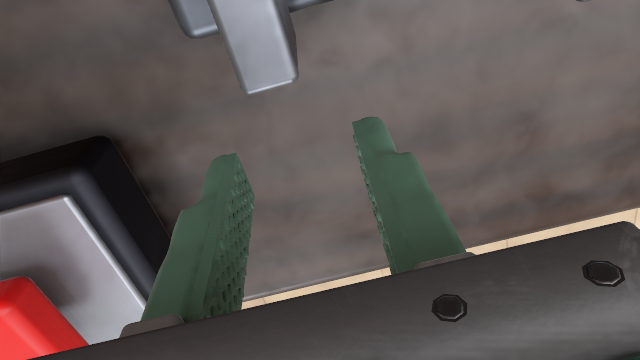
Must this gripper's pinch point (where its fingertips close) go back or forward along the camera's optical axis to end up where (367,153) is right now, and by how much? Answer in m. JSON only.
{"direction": "back", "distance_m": 0.028}

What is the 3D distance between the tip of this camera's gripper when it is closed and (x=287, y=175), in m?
0.109

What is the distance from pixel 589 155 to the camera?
0.268m

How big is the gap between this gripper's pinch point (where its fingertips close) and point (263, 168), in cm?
10.8

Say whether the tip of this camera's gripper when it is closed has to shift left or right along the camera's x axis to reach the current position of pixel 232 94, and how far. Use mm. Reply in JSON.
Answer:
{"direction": "left", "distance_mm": 41}

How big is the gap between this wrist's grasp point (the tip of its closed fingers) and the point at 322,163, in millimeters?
106

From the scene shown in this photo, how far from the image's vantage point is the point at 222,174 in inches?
5.39

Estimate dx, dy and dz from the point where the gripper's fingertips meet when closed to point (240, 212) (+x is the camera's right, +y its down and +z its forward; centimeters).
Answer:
(-1.8, 1.7, -2.0)

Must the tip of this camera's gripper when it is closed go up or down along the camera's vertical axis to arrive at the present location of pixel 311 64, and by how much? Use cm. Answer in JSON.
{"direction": "up", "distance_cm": 5.4}

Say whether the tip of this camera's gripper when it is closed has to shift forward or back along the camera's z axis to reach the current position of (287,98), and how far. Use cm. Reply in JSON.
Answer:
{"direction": "forward", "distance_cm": 8.2}

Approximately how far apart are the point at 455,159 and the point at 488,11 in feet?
0.285

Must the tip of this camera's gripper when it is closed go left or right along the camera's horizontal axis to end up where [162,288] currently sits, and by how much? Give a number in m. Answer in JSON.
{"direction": "left", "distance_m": 0.029}

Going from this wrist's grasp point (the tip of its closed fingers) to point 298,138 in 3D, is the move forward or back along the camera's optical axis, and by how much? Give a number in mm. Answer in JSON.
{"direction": "forward", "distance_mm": 95}

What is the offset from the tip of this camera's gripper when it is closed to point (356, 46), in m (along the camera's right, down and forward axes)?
(0.026, -0.063, 0.069)

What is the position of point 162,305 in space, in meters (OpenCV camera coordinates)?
(-0.034, 0.027, 0.092)

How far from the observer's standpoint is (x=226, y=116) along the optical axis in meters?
0.238

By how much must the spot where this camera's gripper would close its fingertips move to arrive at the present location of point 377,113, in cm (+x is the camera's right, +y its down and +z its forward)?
(4.0, -3.1, 9.0)

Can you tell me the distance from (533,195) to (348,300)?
258 millimetres

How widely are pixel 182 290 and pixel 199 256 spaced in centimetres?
1.1

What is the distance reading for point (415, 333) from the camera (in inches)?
2.21
